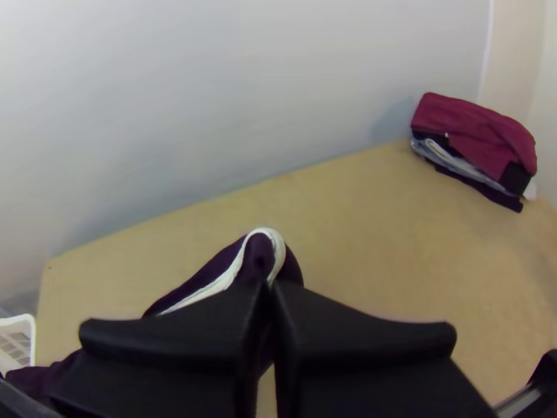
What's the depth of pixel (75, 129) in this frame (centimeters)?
I'd say 36.7 cm.
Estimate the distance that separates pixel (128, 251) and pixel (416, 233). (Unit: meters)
Just about 0.533 m.
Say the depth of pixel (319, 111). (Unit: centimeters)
Depth: 56.3 cm.
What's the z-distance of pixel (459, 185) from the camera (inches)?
It's 19.5 in away.
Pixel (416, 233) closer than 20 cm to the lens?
no
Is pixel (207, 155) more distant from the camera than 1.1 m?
no
